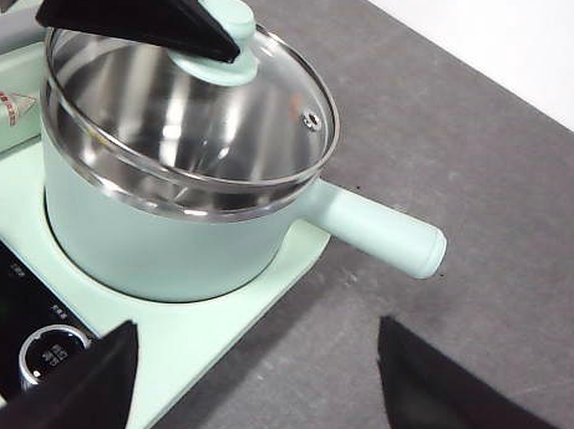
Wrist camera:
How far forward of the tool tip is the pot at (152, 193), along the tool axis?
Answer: 133 mm
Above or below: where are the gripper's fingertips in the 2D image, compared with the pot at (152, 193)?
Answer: below
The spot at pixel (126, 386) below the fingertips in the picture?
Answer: yes
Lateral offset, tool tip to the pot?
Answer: 48 mm to the left
